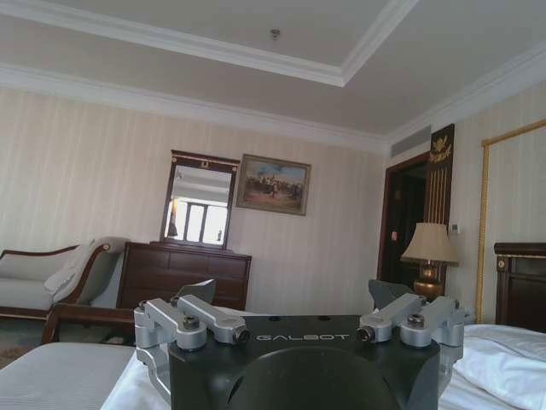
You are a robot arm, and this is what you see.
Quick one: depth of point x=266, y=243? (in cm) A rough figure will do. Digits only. 375
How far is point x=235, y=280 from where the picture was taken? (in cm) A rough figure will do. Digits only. 318
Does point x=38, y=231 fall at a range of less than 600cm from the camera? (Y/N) Y
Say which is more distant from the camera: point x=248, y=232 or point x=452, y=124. point x=248, y=232
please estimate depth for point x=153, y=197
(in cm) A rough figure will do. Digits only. 355
